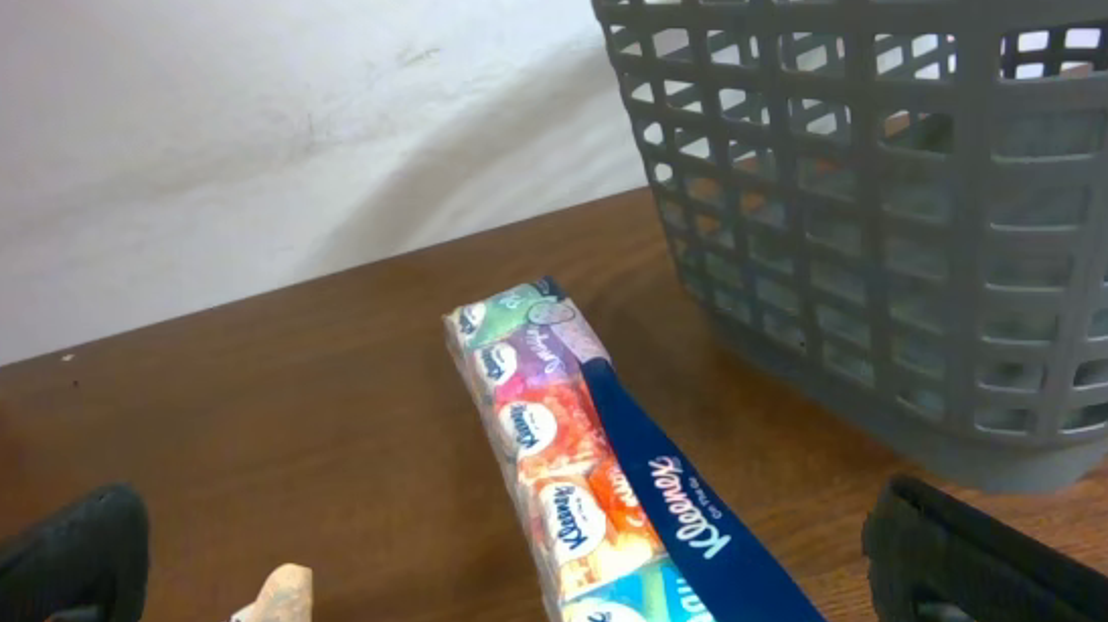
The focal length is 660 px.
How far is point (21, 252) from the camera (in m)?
0.604
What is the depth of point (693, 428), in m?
0.349
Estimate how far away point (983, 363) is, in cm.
22.9
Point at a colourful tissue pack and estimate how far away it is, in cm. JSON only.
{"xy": [624, 604], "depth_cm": 21.0}
